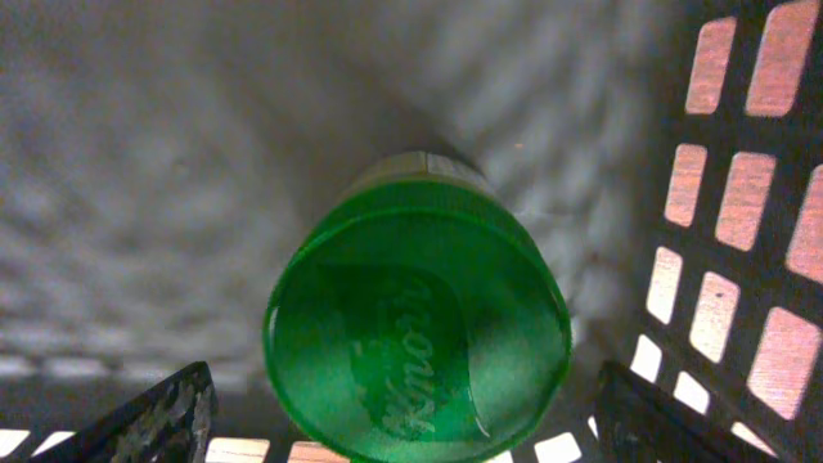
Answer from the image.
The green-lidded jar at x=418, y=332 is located 0.6 in from the end effector's fingertips.
